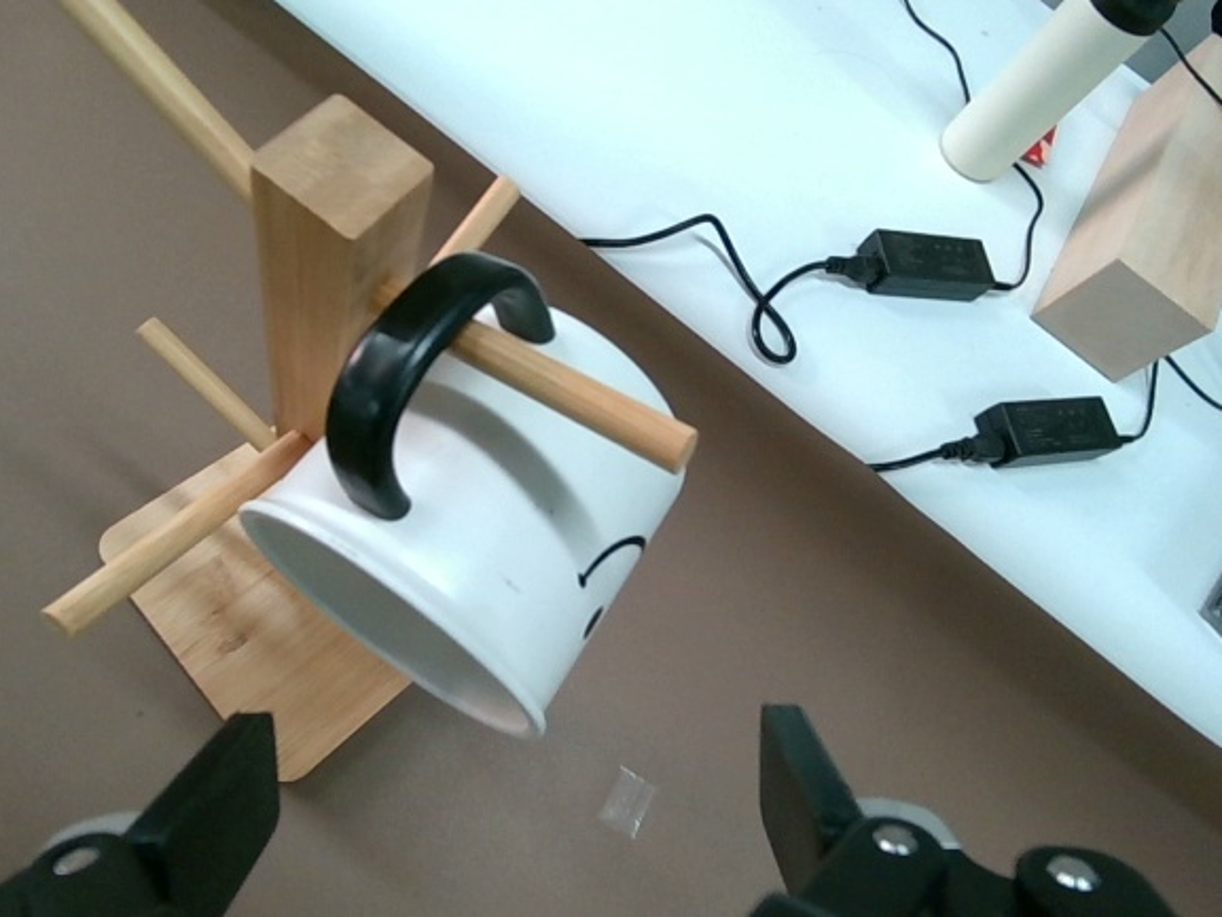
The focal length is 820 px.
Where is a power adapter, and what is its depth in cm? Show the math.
Location: (1045, 430)
Edge pixels: (1047, 401), (1053, 462)
Span in pixels = √((1053 - 1047)² + (462 - 401)²) = 61 px
Physical span ≈ 4.8 cm
Distance = focal length · physical span / span in pixels = 820 · 4.8 / 61 = 64.5 cm
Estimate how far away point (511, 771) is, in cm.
43.4
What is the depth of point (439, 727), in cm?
43.2
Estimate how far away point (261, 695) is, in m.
0.407
